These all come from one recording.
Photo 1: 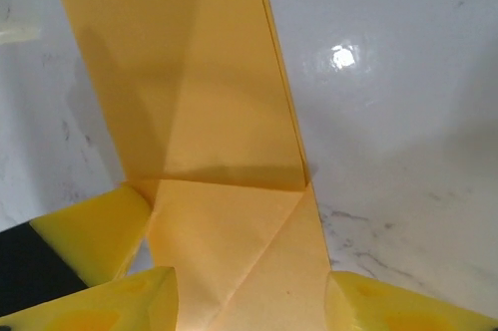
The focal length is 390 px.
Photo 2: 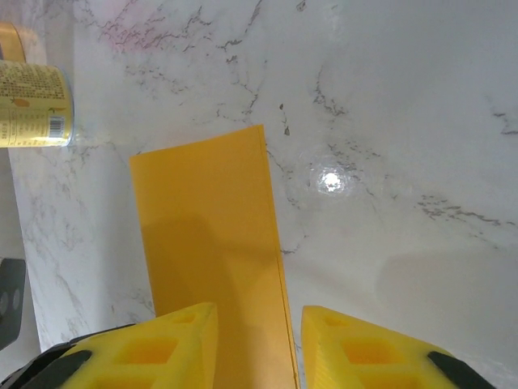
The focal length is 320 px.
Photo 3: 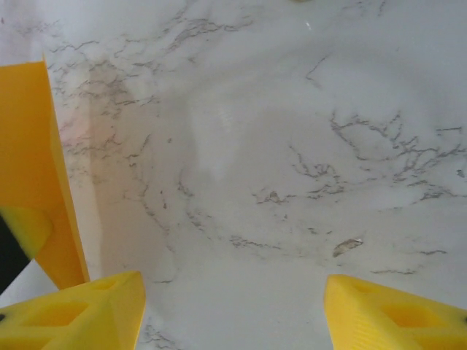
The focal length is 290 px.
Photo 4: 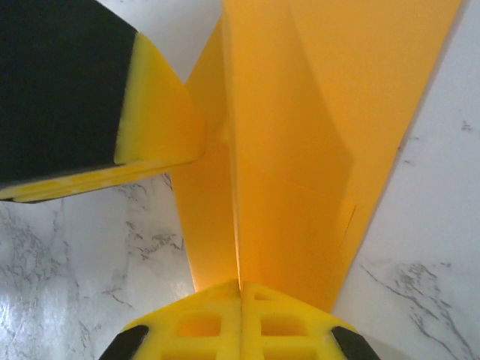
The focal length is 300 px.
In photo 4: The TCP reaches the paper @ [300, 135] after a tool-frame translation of 2.1 cm to the right, 4.3 cm up and 3.4 cm forward.
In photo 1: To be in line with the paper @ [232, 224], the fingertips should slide 0.7 cm to the left.
